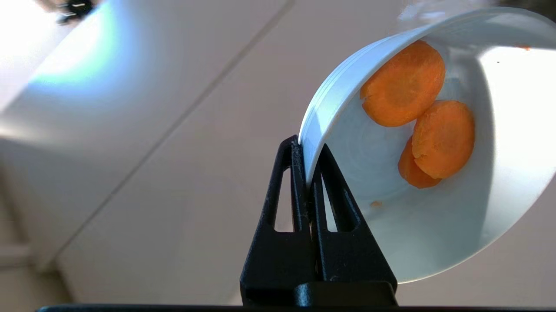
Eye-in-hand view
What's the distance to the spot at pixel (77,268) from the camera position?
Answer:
0.378 m
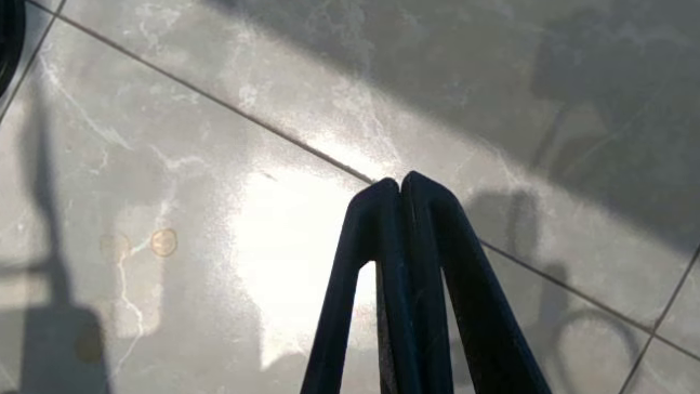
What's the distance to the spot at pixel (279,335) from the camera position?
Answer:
0.594 m
